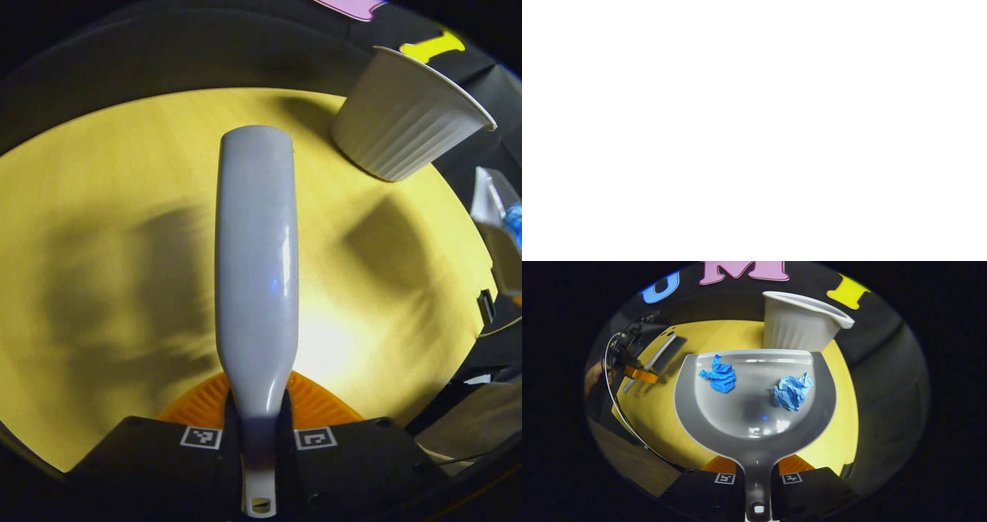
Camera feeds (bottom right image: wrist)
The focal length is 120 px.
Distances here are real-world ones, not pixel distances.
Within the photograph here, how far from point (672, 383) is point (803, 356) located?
0.383 meters

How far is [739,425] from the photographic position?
5.69 inches

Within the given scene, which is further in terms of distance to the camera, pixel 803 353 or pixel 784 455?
pixel 803 353

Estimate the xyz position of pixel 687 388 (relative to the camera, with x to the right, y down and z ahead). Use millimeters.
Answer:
(-96, -10, 144)

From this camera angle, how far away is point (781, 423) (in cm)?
14.3

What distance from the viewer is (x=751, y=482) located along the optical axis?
0.067m

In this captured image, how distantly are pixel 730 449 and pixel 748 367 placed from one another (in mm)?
124

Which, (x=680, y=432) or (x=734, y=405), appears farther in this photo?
(x=680, y=432)

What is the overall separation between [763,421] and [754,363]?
0.091 meters

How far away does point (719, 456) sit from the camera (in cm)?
10.1

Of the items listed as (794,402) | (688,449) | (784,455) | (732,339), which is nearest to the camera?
(784,455)

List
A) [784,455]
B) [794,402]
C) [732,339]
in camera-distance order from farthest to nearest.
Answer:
[732,339] > [794,402] > [784,455]

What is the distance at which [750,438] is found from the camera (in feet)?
0.445

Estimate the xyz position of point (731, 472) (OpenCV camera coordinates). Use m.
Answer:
(-0.020, 0.073, 0.075)

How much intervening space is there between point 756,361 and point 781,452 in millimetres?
137

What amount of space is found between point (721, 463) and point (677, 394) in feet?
0.347

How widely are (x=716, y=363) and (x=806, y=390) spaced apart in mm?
131

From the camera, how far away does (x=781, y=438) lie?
12.9 cm

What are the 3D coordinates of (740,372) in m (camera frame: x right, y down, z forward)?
(-0.022, -0.036, 0.163)

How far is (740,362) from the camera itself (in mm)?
164

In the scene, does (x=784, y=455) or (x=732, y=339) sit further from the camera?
(x=732, y=339)

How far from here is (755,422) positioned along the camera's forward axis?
5.72 inches

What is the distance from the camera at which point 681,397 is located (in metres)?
0.130
